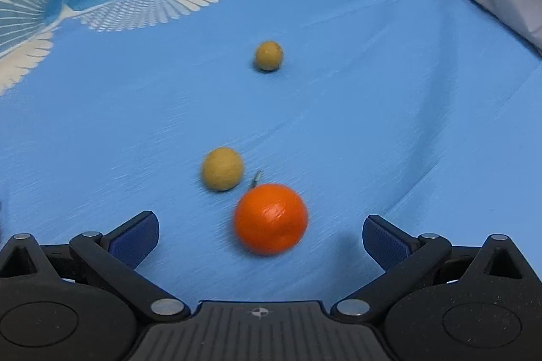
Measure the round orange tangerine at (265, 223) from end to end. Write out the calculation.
Real size ~ 3.6 cm
Opposite edges: (244, 245), (296, 193)
Apparent size = sqrt((296 - 244)**2 + (245 - 193)**2) = 74 px
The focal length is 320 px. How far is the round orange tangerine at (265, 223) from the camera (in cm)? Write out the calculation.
Depth = focal length * real size / apparent size = 320 * 3.6 / 74 = 15.6 cm
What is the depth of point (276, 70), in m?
0.276
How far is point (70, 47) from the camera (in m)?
0.341
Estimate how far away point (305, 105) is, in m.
0.241
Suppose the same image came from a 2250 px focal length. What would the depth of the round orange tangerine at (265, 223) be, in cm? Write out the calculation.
Depth = focal length * real size / apparent size = 2250 * 3.6 / 74 = 109.5 cm
